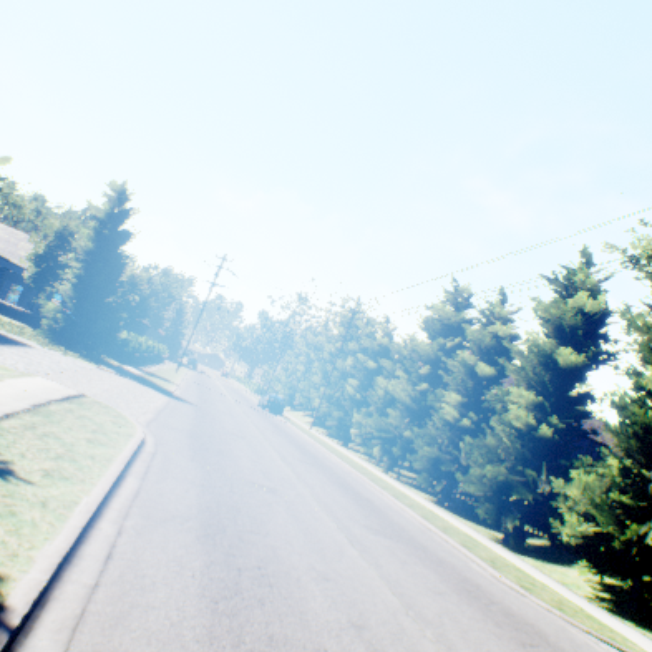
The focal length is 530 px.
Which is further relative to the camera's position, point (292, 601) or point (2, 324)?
point (2, 324)

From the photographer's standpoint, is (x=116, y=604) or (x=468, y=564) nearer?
(x=116, y=604)

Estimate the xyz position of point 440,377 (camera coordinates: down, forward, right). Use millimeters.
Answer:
(2880, 32123, 6366)

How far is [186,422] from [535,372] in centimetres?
1375

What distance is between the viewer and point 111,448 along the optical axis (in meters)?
9.16

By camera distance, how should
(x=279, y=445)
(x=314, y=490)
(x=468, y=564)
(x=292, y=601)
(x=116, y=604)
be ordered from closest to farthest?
(x=116, y=604)
(x=292, y=601)
(x=468, y=564)
(x=314, y=490)
(x=279, y=445)

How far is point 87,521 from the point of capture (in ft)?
18.3

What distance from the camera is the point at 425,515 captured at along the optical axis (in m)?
18.9

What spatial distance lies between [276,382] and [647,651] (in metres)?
63.4

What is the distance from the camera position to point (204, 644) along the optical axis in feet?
14.8

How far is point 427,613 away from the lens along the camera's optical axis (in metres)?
8.11

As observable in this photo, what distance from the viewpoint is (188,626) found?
4.66 metres

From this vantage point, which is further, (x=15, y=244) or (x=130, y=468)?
(x=15, y=244)

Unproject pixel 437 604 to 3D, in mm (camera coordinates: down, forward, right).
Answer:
(4225, 8743, 1613)

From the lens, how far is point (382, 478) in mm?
26241

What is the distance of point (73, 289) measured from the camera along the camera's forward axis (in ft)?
91.5

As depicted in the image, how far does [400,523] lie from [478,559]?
7.14 feet

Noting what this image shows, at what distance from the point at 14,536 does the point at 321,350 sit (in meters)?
55.2

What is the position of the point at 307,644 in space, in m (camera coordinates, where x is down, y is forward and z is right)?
(3.04, 5.36, -0.22)

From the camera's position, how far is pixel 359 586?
7941mm

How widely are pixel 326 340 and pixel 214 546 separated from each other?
5267 cm

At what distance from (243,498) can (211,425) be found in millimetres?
9756

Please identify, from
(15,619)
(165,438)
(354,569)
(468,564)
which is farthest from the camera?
(468,564)
